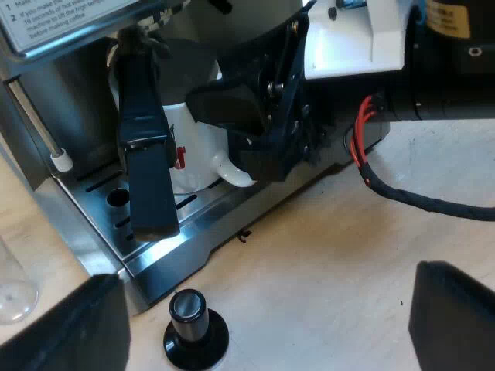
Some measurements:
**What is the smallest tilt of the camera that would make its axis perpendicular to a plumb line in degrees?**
51

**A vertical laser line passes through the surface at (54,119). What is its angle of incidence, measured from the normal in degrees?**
89

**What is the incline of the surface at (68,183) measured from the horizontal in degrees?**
5

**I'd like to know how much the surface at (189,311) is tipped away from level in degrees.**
6

